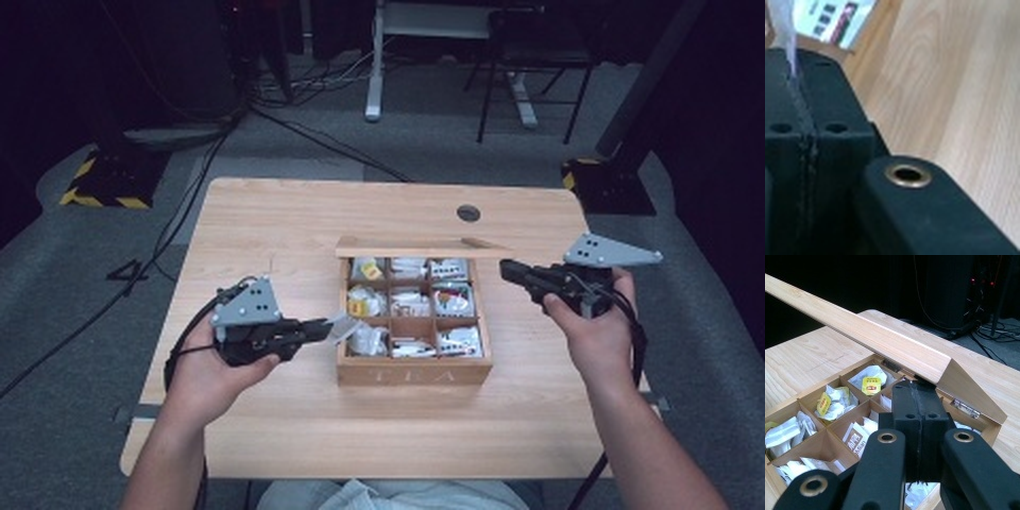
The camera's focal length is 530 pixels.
please estimate depth for the surface at (999,214)
Give it in inches. A rough figure will do. Number only.
13
Quick one: the surface at (807,18) or the surface at (795,231), which is farther out from the camera?
surface at (807,18)
am i right that the surface at (936,105) is further from camera than the surface at (780,159)
Yes
Please determine whether the surface at (955,103) is closer to the camera than the surface at (836,40).
No
Judging from the image, how far is the surface at (780,159) from the surface at (955,103) in inches? A rough figure will do. Number only.
13
